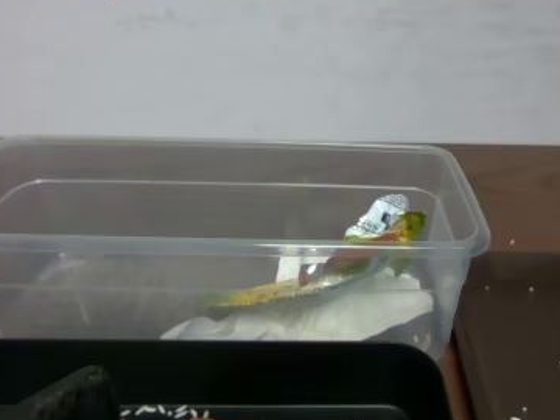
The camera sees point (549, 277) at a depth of 37 centimeters.
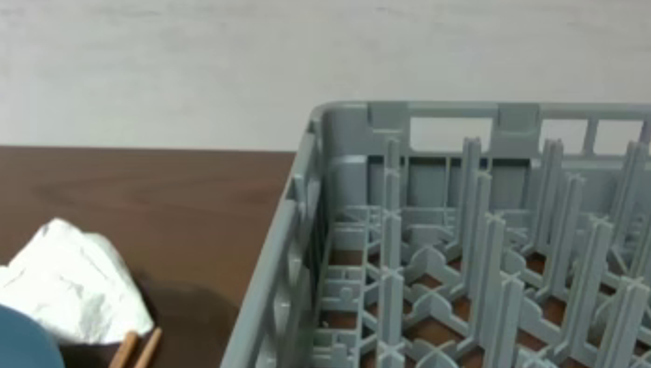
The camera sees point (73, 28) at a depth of 61 centimeters.
